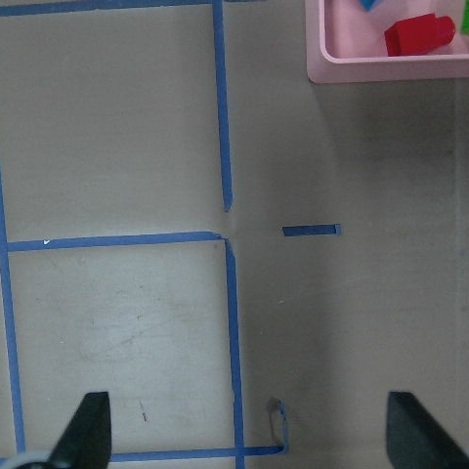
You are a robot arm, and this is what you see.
Work out how far the red block at (x=412, y=36) is from the camera's viewpoint. I need it in metres. -> Estimated at 0.429 meters.
In the image from the wrist camera, what shift lines the gripper up on the red block at (x=412, y=36)? I need it in metres. -> It needs 0.174 meters to the right and 0.218 meters up.
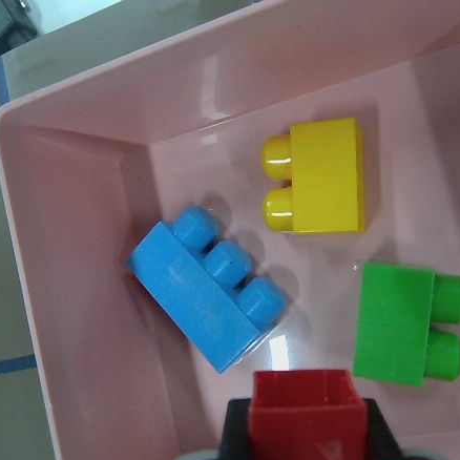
Work out how far the yellow block at (x=320, y=154) is from the camera's viewpoint. I need it in metres. -> Estimated at 0.273 meters.
In the image from the wrist camera, what shift lines the gripper up on the green block at (x=404, y=299)? I need it in metres. -> It needs 0.062 meters to the right and 0.024 meters up.
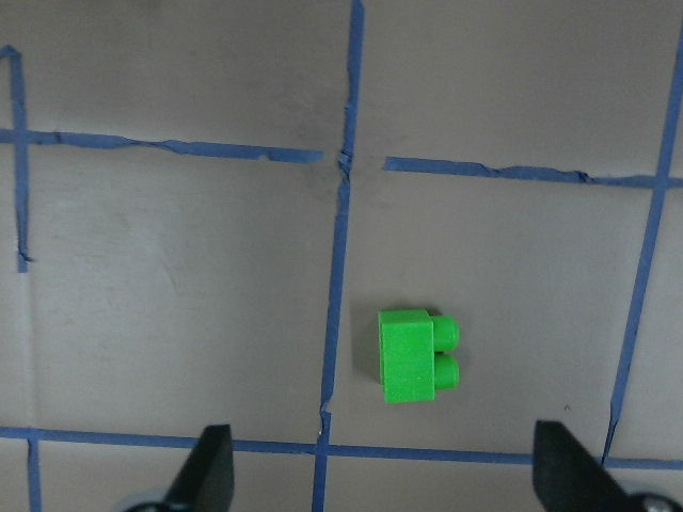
Work out how far the green block at (x=413, y=336) is from the camera's viewpoint. I need it in metres. -> Estimated at 0.361 meters.
